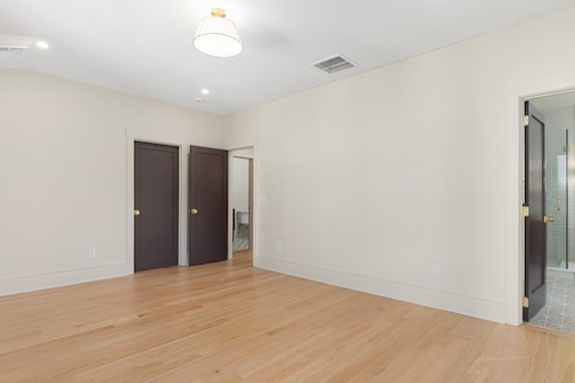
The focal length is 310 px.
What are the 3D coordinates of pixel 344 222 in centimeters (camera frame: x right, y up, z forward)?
(79, -44, 421)

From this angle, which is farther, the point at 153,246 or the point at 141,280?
the point at 153,246

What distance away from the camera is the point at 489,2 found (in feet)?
8.46

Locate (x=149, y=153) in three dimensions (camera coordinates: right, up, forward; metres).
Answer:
(-2.36, 0.65, 5.39)

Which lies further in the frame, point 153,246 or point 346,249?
point 153,246

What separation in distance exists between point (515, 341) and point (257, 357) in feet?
6.97

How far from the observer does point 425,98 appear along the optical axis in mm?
3458

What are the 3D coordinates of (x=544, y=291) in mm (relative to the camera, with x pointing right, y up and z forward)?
(2870, -1113, 3303)

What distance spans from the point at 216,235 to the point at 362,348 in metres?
4.08

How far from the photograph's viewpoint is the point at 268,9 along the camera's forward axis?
8.98 ft

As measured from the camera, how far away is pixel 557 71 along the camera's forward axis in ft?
8.68

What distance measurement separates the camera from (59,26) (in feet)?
10.3

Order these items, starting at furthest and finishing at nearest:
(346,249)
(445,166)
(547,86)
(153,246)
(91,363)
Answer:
(153,246), (346,249), (445,166), (547,86), (91,363)

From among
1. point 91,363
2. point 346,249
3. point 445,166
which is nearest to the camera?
point 91,363

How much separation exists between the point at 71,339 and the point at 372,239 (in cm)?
325

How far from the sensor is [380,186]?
150 inches

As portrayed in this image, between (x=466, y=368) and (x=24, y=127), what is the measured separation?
552 cm

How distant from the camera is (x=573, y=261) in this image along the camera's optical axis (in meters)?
4.86

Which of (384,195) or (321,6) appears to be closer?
(321,6)

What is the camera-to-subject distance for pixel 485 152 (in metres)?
3.01

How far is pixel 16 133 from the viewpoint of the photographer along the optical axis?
4.08 metres

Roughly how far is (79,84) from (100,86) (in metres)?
0.27

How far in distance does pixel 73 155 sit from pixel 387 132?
14.3 feet
